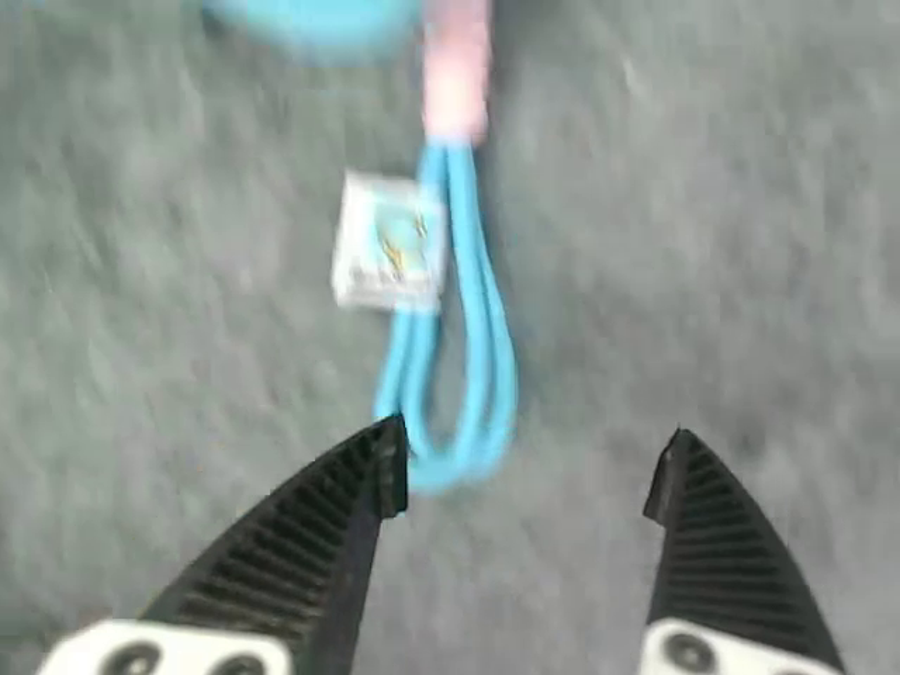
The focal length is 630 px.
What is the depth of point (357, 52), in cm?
16.1
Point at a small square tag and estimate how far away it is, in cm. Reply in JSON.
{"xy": [388, 263], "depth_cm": 17.2}
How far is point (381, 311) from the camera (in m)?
0.18
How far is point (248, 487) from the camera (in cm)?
18.7
